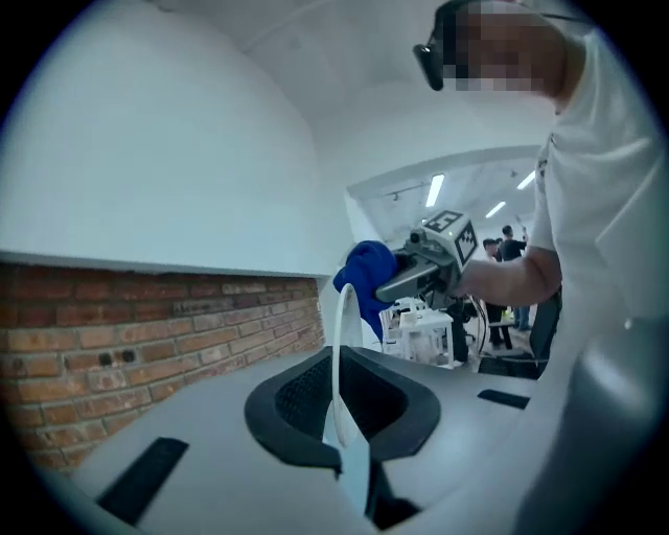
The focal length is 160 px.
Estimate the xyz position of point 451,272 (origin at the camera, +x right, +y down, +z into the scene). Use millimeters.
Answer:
(172, 4, 202)

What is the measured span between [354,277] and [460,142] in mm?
1529

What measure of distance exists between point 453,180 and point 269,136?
11.940 feet

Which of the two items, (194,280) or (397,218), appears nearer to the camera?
(194,280)

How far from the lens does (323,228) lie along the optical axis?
3.840ft

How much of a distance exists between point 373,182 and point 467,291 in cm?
123.6

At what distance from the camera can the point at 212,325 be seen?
0.469 m

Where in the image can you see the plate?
(339, 345)

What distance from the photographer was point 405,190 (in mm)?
2785

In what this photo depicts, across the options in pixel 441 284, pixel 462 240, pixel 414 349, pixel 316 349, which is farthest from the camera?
pixel 414 349

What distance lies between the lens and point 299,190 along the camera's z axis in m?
0.954

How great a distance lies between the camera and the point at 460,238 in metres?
0.189

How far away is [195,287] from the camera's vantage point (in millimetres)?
445

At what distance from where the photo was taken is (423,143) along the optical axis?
958mm

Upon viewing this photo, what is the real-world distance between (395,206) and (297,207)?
3160mm

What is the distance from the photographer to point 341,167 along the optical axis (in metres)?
1.251

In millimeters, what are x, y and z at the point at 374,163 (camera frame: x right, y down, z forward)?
(331, -867, 1129)

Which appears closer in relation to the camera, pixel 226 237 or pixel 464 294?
pixel 464 294
